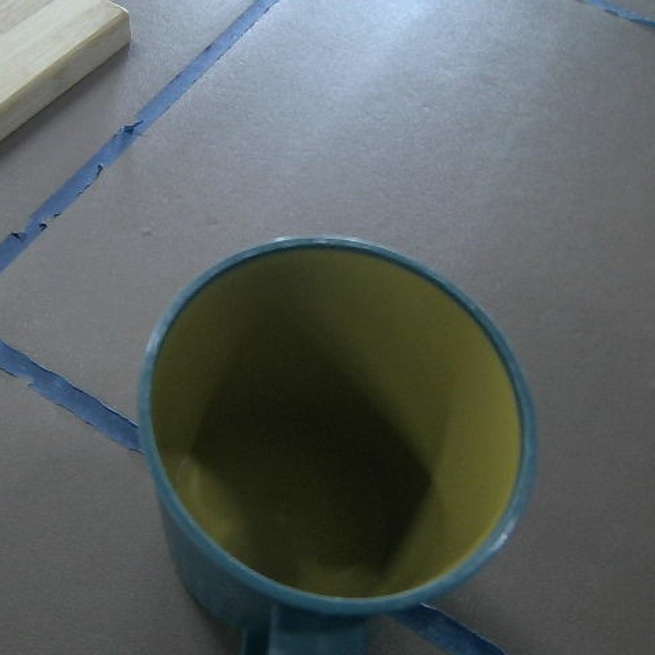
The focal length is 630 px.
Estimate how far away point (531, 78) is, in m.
0.351
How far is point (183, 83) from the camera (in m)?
0.323
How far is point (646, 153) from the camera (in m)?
0.326
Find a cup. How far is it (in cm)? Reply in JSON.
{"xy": [339, 419], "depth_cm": 21.1}
